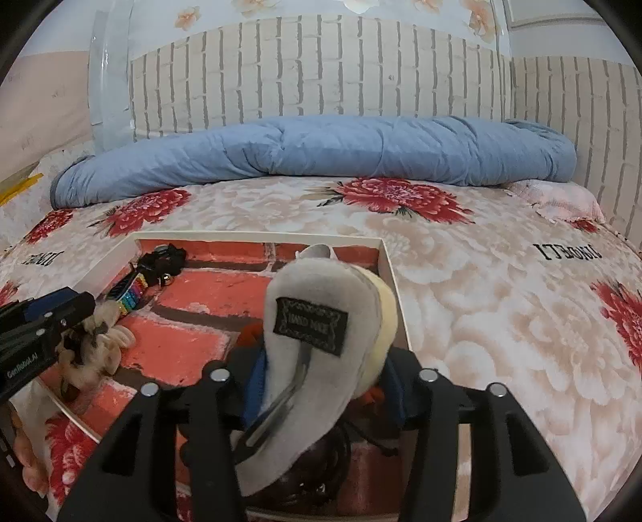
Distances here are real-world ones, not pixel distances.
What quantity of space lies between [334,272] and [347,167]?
522mm

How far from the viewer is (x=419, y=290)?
0.744ft

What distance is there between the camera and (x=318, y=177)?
57.1 centimetres

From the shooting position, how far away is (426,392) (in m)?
0.07

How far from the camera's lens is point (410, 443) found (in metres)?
0.10

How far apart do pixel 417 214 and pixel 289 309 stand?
342 millimetres

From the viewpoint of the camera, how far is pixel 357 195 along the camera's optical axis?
46.5cm

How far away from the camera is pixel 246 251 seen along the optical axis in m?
0.27

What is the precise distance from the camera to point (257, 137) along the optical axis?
0.55 meters

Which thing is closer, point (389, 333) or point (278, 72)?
point (389, 333)

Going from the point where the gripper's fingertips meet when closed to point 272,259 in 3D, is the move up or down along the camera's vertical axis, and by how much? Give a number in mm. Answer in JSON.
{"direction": "up", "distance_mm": 41}

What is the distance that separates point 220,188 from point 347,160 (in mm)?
303

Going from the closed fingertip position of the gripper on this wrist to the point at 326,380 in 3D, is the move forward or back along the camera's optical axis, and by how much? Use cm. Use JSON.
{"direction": "back", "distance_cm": 4.5}

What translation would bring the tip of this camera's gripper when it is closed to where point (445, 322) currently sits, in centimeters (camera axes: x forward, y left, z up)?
(6.0, -10.5, -1.4)

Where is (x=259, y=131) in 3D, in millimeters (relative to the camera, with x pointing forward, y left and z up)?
(561, 162, 341)

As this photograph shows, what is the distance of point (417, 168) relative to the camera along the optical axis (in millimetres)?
545

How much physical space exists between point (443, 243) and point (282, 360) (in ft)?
0.86

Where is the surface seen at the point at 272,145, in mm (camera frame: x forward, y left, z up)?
(542, 119, 283)

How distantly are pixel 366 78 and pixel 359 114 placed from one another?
16.5 cm

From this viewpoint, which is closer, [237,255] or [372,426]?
[372,426]

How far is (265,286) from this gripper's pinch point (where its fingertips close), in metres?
0.12

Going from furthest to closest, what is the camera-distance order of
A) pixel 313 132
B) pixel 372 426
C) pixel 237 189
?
pixel 313 132
pixel 237 189
pixel 372 426

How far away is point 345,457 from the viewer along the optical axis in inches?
4.13

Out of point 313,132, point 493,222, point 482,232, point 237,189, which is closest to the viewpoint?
point 482,232

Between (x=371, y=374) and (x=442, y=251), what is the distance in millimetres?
225

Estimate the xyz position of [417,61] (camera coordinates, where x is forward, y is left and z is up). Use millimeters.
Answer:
(713, -396, 840)

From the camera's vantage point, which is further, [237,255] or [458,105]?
[458,105]
